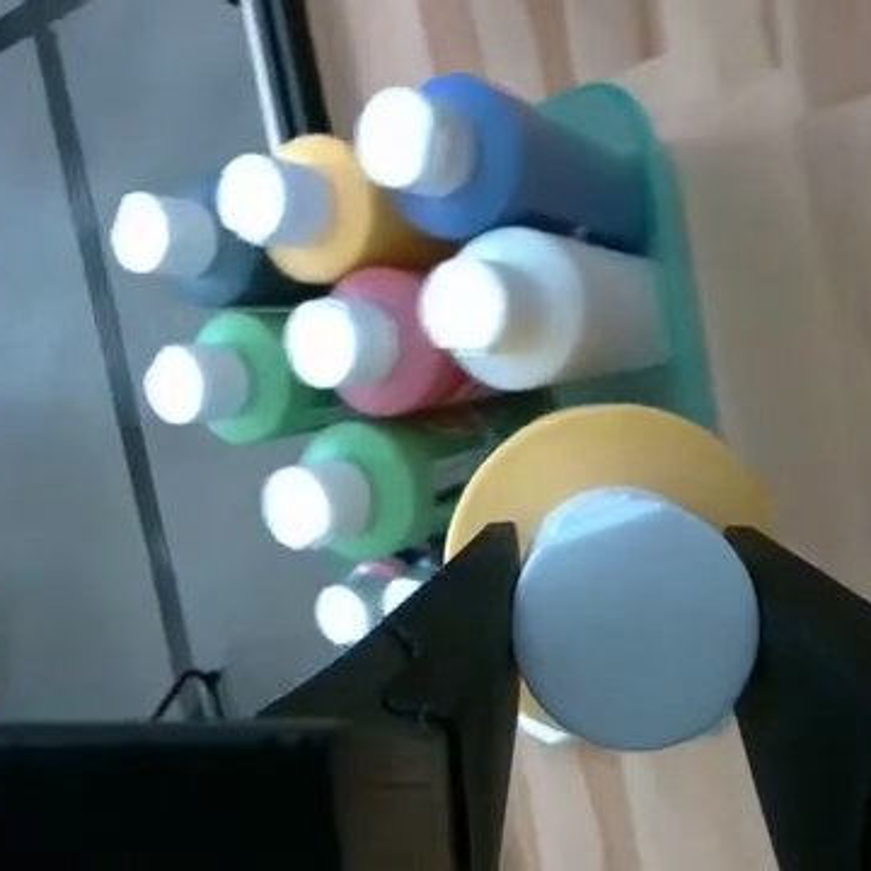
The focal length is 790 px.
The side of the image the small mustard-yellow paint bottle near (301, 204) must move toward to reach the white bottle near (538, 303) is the right.
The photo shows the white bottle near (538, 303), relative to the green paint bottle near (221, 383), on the right.
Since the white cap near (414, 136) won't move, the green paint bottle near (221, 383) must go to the right in the image to meet it.
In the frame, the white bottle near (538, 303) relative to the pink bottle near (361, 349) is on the right.
